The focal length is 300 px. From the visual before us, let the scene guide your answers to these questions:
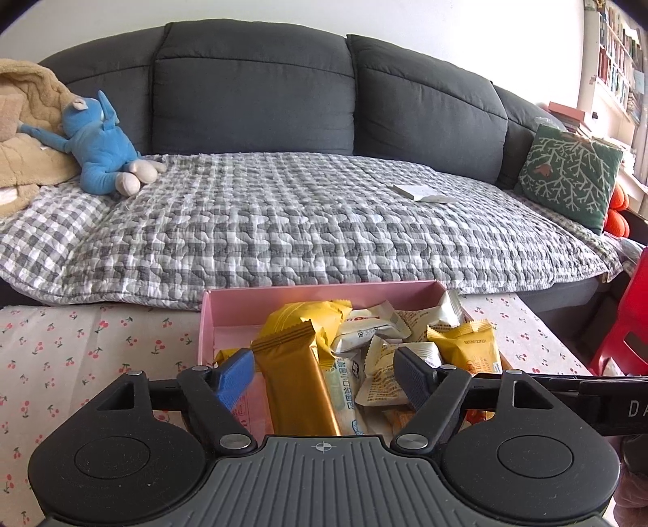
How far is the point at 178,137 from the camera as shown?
62.7 cm

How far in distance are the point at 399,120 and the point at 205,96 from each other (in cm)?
53.4

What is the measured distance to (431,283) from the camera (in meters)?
0.33

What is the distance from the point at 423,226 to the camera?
1.305ft

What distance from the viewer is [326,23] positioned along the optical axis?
73.5cm

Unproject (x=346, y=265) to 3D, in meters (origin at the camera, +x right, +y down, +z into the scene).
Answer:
(0.025, -0.017, 0.345)

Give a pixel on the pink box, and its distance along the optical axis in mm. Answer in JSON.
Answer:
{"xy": [324, 292], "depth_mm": 293}

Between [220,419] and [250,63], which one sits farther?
[250,63]

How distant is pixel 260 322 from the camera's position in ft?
0.95

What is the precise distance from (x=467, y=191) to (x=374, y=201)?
379 millimetres

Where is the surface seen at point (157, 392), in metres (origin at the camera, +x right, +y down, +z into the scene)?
(-0.054, 0.037, 0.083)

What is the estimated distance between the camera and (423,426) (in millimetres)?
66

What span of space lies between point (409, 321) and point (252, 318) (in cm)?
14.9

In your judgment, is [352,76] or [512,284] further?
[352,76]

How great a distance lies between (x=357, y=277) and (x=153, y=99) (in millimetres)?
717

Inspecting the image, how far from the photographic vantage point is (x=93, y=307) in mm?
270

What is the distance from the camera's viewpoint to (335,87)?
2.358 feet

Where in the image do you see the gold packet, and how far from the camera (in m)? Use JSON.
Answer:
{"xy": [295, 389], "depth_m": 0.159}

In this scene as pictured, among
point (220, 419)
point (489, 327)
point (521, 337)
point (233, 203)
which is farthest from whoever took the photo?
point (233, 203)
